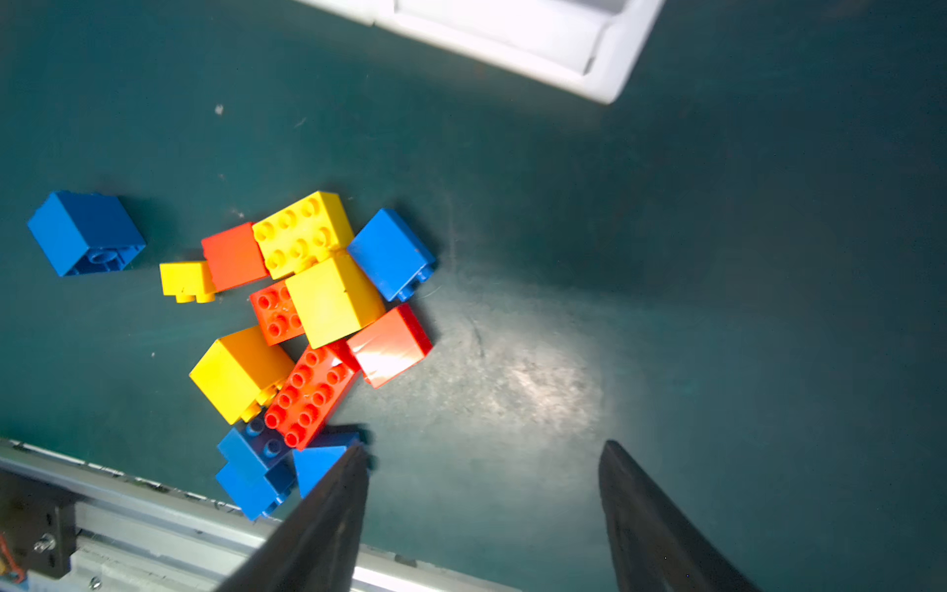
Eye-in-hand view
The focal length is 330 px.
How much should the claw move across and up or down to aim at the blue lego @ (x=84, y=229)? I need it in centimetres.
Left: 24.1 centimetres, up: 2.6 centimetres.
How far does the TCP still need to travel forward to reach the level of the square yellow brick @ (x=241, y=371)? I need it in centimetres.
Around 8.8 centimetres.
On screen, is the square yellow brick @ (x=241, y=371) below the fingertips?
No.
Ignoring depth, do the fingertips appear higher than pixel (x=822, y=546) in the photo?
Yes.
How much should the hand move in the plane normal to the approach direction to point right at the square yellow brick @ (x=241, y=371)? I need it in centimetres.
Left: 13.5 centimetres, down: 3.9 centimetres.
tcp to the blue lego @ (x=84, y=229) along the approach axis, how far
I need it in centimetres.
Around 13.2 centimetres.
